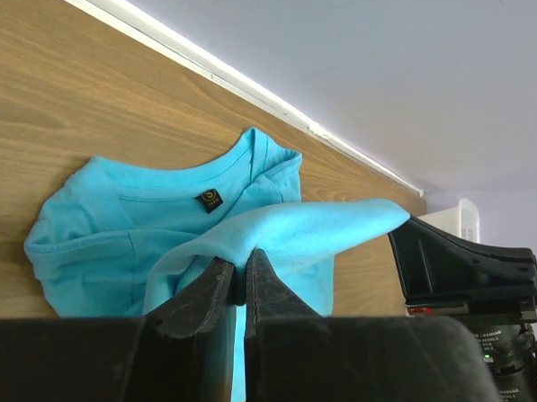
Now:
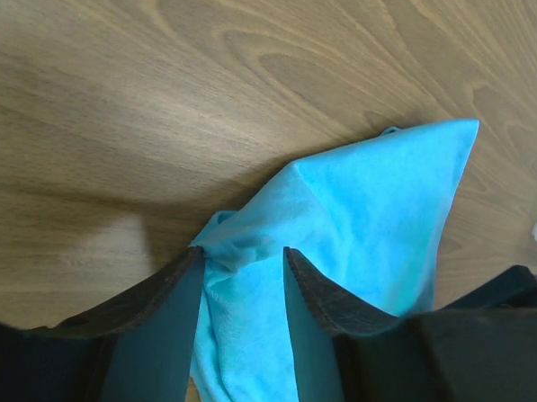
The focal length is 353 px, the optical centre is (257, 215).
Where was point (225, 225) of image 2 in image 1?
moved
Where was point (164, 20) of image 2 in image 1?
out of view
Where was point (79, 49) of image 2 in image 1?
out of view
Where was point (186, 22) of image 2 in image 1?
out of view
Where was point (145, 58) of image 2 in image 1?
out of view
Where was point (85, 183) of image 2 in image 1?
out of view
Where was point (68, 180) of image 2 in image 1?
out of view
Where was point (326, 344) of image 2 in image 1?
on the gripper
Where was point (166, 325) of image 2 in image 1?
on the gripper
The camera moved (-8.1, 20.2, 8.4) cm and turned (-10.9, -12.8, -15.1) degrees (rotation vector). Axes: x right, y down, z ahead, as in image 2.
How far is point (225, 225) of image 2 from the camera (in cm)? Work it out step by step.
Same point in image 1: it moved, so can't triangulate
Depth by eye: about 17.6 cm
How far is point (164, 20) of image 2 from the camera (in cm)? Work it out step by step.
Same point in image 1: out of view, so can't triangulate
Depth by eye: about 14.8 cm
